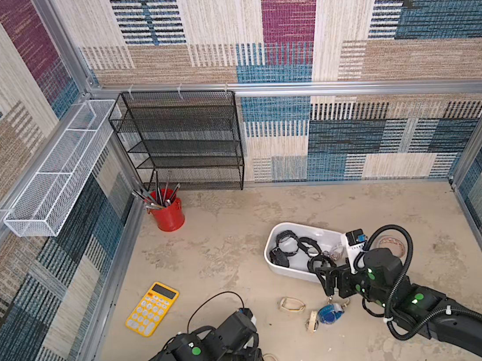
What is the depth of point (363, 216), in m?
1.15
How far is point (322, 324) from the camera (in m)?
0.90
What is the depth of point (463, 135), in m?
1.12
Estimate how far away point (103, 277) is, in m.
1.04
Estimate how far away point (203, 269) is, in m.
1.01
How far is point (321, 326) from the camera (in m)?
0.90
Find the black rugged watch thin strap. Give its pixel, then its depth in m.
(287, 241), 1.069 m
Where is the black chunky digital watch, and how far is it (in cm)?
(277, 257), 96.2 cm
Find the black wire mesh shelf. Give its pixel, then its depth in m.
(185, 139), 1.121 m
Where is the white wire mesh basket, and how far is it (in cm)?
(92, 126), 91.6 cm
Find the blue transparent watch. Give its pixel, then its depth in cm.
(329, 314), 85.4 cm
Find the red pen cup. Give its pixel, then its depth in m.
(171, 218), 1.103 m
